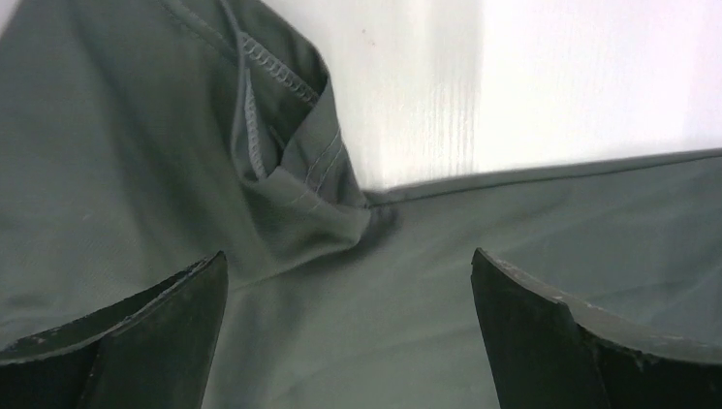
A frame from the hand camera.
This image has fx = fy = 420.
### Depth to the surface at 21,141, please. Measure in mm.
147

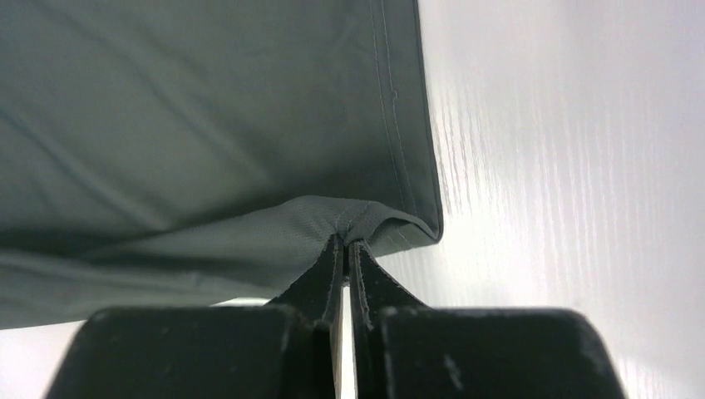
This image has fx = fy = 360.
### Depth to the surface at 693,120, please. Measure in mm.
174

